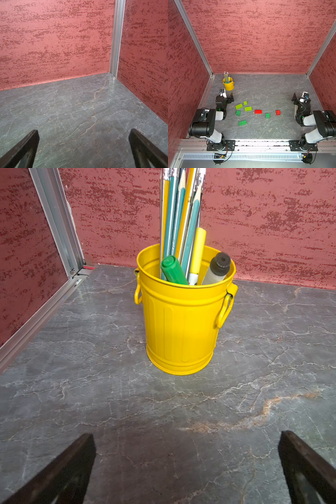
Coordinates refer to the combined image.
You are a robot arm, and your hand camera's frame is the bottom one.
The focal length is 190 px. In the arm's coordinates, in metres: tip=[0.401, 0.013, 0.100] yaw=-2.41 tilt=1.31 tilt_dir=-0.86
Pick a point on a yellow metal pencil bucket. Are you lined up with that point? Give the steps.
Yellow metal pencil bucket: pixel (179, 331)
Where the gripper would land if lowered straight down: (179, 487)
Offset right in the image ≈ -0.006 m
Offset up in the image ≈ 0.102 m
Image right, in the arm's axes = (cos(yaw), sin(yaw)) = (cos(-2.41), sin(-2.41)) = (-0.744, -0.668)
Image up, in the arm's axes = (-sin(yaw), cos(yaw)) = (0.668, -0.744)
Move = offset right × image right + offset up × image up = -0.006 × (-0.744, -0.668) + 0.102 × (0.668, -0.744) = (0.073, -0.072) m
Target = tip + move = (0.401, 0.013) + (0.073, -0.072) = (0.474, -0.059) m
Length of the move = √(0.073² + (-0.072)²) = 0.103 m
Lined up (within 0.02 m)? 0.103 ≥ 0.02, so no
